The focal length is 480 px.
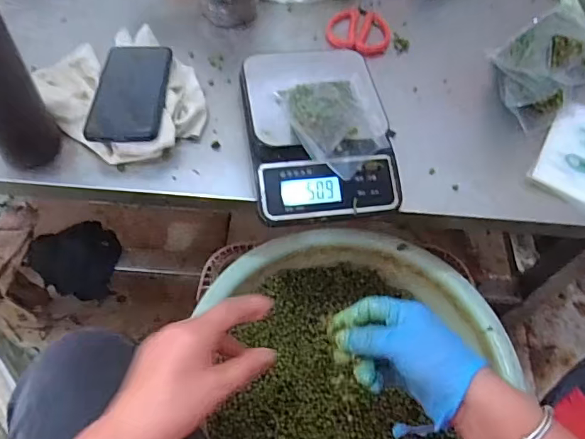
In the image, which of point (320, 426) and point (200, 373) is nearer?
point (200, 373)

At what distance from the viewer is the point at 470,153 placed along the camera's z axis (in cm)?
56.0

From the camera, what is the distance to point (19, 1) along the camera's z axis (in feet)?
2.134

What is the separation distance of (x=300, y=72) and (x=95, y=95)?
236 millimetres

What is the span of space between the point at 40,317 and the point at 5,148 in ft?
1.510

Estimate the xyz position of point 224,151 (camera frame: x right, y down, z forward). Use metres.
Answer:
(-0.079, -0.078, 0.552)

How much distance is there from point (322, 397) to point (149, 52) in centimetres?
47.1

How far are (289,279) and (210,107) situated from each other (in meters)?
0.241

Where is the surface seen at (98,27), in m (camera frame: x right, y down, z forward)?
(-0.267, -0.264, 0.655)

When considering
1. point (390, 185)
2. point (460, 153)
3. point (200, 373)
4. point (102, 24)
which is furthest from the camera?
point (102, 24)

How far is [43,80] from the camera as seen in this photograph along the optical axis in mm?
544

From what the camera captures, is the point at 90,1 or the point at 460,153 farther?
the point at 90,1

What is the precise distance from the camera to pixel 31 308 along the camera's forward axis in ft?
2.764

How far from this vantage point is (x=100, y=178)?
0.520 meters

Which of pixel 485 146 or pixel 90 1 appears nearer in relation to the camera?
pixel 485 146

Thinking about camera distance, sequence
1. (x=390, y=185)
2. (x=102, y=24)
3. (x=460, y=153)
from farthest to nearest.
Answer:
(x=102, y=24)
(x=460, y=153)
(x=390, y=185)

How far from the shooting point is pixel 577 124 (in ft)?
1.901

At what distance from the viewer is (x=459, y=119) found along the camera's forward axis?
589 mm

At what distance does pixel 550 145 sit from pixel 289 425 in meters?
0.443

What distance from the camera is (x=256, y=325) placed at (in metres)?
0.590

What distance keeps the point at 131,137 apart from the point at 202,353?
266 mm

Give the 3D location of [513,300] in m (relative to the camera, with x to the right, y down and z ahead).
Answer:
(0.324, 0.118, 0.701)

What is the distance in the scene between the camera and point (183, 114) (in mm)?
551
